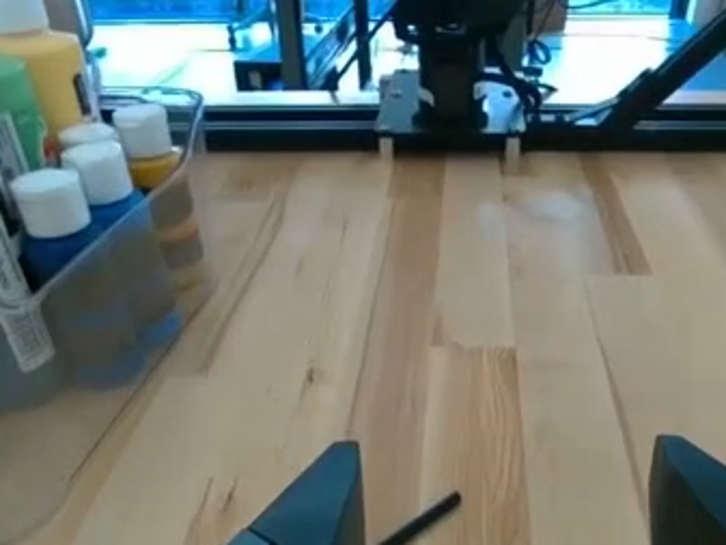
To sit at the horizontal centre of the frame, the paint bottle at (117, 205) should move right.
With the camera unmoved, the horizontal direction the white cap at (46, 190) must move in to be centred is right.
